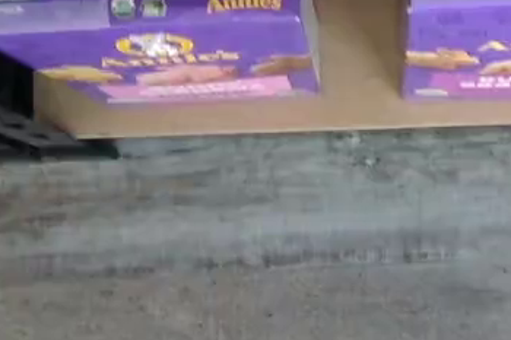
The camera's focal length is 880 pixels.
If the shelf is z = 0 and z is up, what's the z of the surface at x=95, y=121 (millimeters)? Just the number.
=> 0
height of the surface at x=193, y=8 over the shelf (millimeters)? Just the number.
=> 201
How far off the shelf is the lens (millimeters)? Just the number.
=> 559
